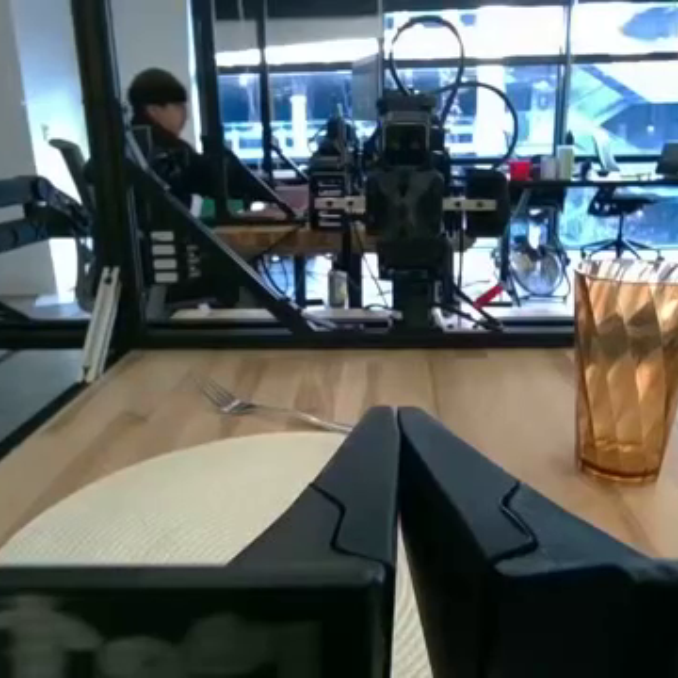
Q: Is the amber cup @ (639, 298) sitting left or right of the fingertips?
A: right
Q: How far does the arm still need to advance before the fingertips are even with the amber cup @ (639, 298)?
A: approx. 11.8 inches
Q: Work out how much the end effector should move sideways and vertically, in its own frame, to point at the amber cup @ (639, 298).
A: right: 7.3 inches; down: 2.6 inches
